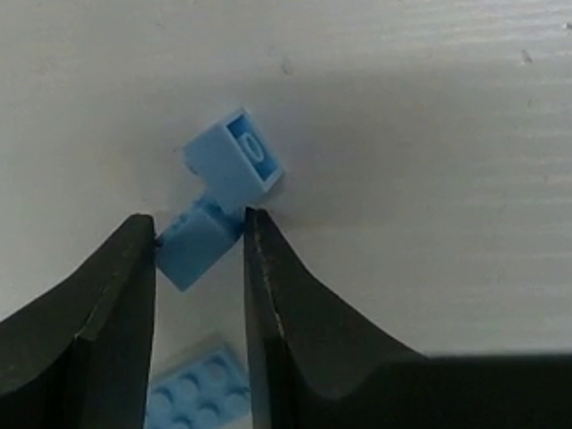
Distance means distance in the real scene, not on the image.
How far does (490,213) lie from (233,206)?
0.162 ft

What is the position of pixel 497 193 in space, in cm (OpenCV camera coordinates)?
(4.0, -0.4, 14.2)

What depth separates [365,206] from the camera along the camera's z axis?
14.8 cm

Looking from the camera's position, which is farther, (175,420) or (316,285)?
(175,420)

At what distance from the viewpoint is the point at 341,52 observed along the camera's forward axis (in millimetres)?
140

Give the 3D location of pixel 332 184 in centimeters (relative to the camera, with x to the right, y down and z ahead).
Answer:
(0.9, -0.6, 14.8)

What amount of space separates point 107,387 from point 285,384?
34 millimetres

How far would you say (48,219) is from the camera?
0.164 meters

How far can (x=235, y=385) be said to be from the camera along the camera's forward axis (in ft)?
0.544

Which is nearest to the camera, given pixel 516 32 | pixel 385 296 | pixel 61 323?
pixel 61 323

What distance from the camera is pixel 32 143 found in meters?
0.159

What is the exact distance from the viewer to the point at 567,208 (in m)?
0.141

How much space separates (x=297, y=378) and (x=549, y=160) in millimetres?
88

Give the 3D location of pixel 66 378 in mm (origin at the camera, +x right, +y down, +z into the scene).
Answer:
(-23, 17, 76)

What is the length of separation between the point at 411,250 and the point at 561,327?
1.26 inches

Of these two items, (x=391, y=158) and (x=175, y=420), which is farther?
(x=175, y=420)

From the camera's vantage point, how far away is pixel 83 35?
5.86 inches

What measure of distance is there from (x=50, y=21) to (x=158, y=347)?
77 mm

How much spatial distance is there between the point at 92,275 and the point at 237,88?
0.055 metres

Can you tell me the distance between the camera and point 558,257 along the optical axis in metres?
0.144

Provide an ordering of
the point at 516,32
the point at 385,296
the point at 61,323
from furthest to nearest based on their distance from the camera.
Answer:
the point at 385,296 → the point at 516,32 → the point at 61,323

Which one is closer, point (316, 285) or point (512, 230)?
point (316, 285)

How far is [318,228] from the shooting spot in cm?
15.2
